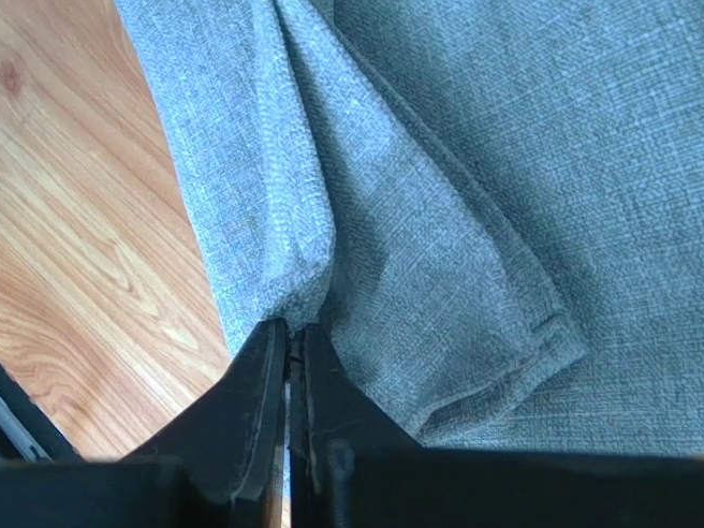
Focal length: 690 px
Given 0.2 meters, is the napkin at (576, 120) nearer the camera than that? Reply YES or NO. YES.
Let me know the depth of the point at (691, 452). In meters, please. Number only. 0.148
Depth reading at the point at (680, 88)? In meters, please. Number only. 0.139
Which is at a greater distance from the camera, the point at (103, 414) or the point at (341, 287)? point at (103, 414)
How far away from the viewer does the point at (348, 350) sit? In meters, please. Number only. 0.165
